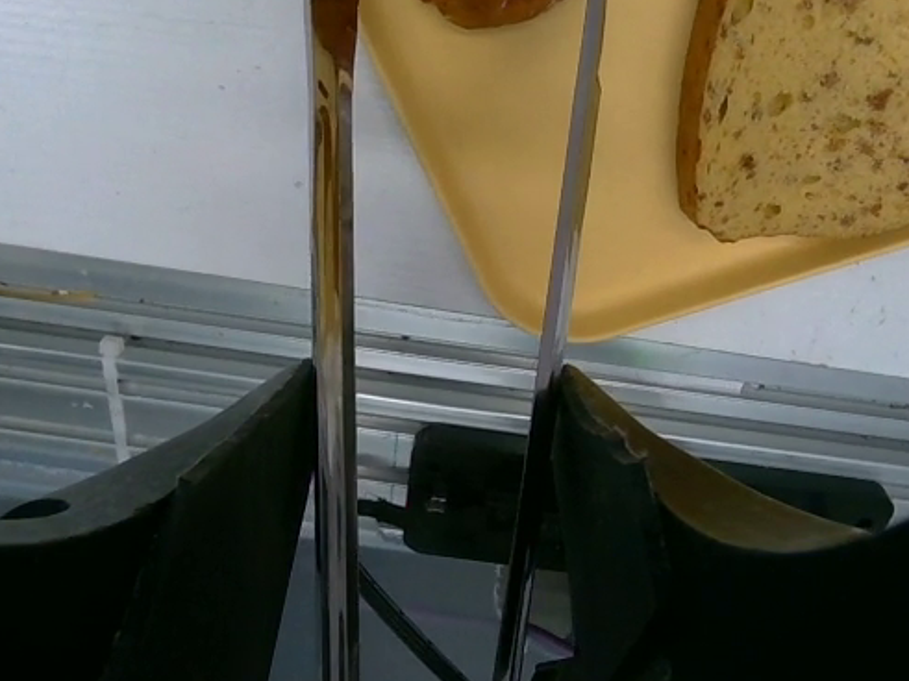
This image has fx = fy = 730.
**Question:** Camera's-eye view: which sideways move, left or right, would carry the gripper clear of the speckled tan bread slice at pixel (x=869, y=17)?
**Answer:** left

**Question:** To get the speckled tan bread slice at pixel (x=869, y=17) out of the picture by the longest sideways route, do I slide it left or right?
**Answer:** left

